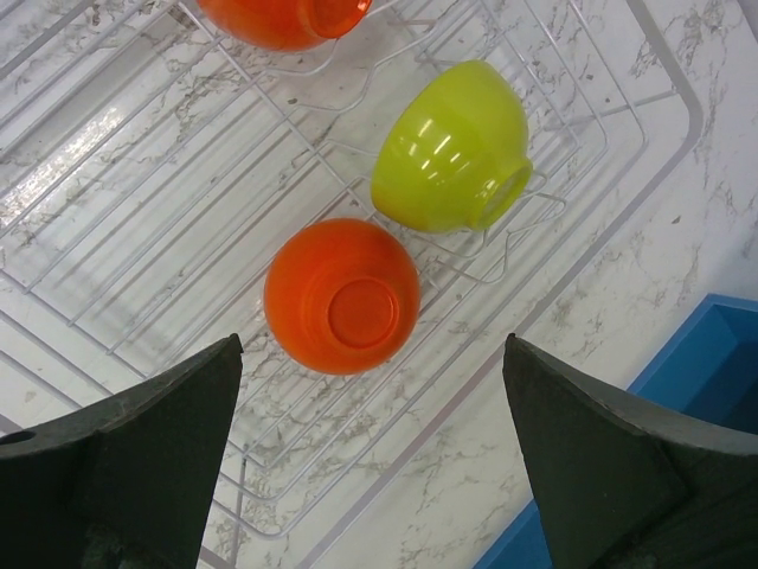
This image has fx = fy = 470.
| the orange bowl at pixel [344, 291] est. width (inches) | 4.1 |
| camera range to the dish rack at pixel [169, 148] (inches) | 12.2 |
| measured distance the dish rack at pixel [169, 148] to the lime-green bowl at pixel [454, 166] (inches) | 7.6 |
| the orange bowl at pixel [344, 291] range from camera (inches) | 11.0 |
